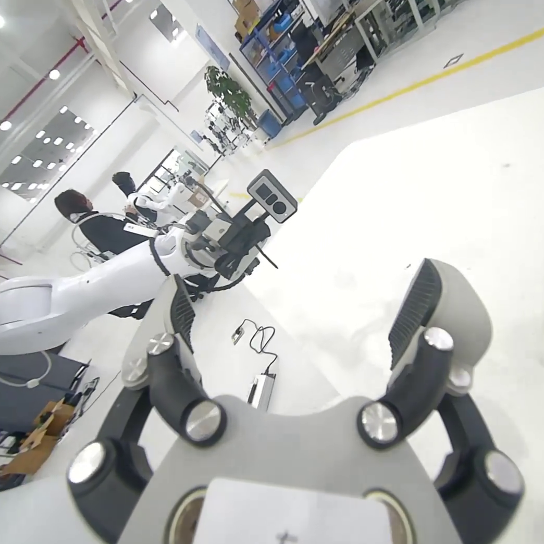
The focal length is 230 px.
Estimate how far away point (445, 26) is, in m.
2.437
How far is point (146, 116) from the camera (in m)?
5.586
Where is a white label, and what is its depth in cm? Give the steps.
Pixel: (241, 515)
Edge pixels: (201, 514), (387, 514)
Span in pixels = 387 - 201 = 186 px
Actual span ~ 3.5 cm
Depth = focal length * actual span / span in pixels = 230 * 3.5 / 186 = 4.3 cm
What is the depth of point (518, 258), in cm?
27.1
